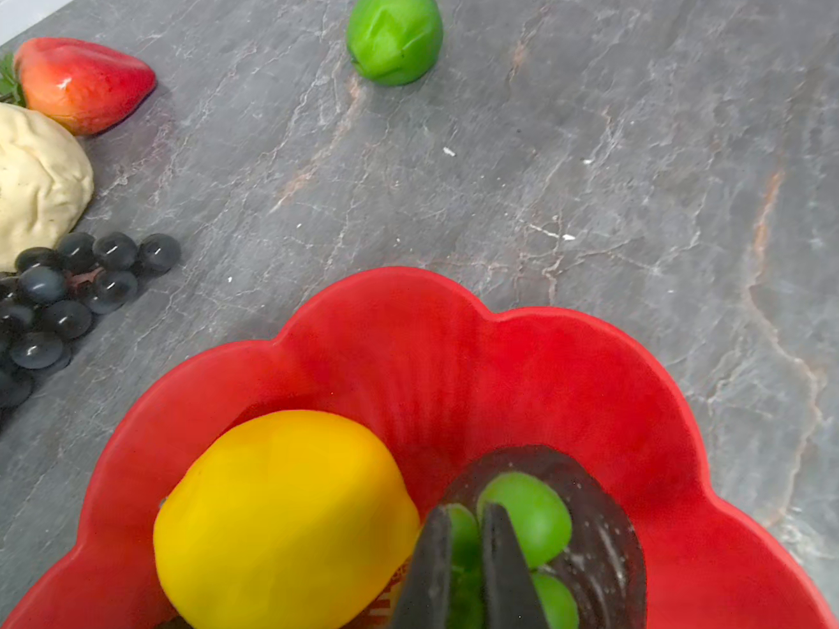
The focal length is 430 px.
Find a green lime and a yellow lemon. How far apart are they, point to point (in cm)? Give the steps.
Green lime: at (393, 36), depth ≈ 25.5 cm
Yellow lemon: at (287, 525), depth ≈ 12.9 cm
Difference in the image plane ≈ 20.5 cm
Depth difference = 25.5 - 12.9 = 12.6 cm
Total distance = √(difference in the image plane² + depth difference²) = √(20.5² + 12.6²) = 24.1 cm
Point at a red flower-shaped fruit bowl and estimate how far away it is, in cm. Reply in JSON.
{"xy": [393, 352], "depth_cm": 18.3}
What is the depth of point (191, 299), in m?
0.241
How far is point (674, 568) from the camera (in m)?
0.140
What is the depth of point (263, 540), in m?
0.128
